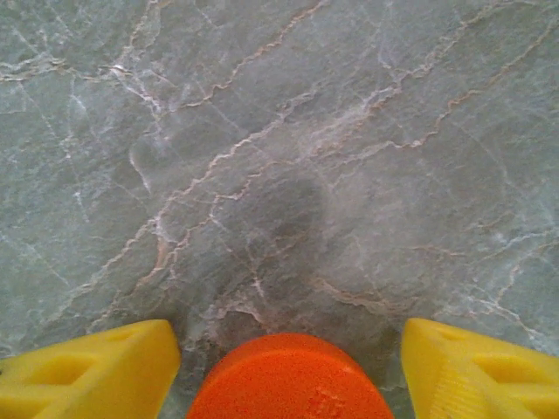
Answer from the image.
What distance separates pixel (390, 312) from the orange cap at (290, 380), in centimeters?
Around 3.6 cm
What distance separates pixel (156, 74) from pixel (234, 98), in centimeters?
Around 2.3 cm
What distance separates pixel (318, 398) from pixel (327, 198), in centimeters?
Around 4.9 cm
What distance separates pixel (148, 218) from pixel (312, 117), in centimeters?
Around 5.3 cm
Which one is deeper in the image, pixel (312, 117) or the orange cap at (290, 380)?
Pixel (312, 117)
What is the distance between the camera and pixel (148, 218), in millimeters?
Around 93 mm
